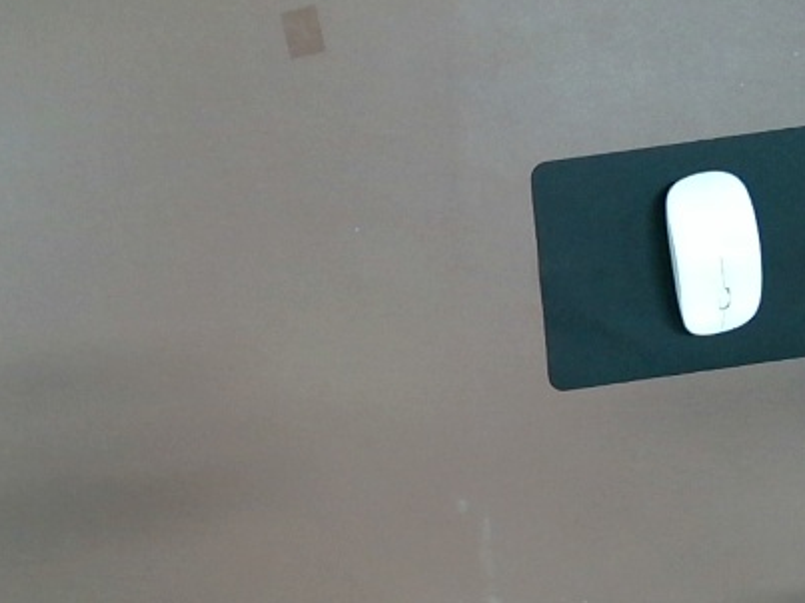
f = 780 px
open gripper how much for the white mouse? -> 6.1 cm.
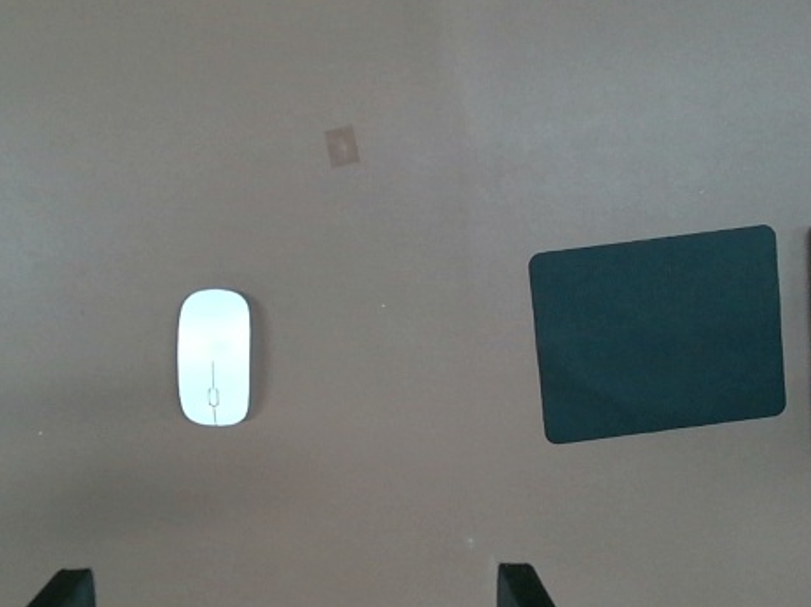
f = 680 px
open gripper how much for the mouse? -> 5.9 cm.
